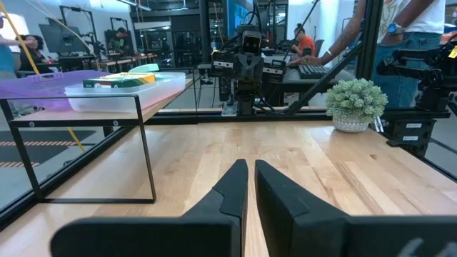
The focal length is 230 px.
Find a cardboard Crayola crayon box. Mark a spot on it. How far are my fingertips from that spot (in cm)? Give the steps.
Where the fingertips would meet: pixel (251, 171), depth: about 11.0 cm
Cardboard Crayola crayon box: pixel (124, 79), depth: about 36.7 cm
Forward = object depth - fingertip depth = 36.7 - 11.0 = 25.7 cm
Right of the fingertips: about -17.9 cm
Down from the fingertips: about -10.0 cm
Distance = sqrt(forward^2 + right^2 + down^2) = sqrt(25.7^2 + (-17.9)^2 + (-10.0)^2) = 32.9 cm
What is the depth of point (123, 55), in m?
4.242
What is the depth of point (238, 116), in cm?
73.7
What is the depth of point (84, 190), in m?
0.402
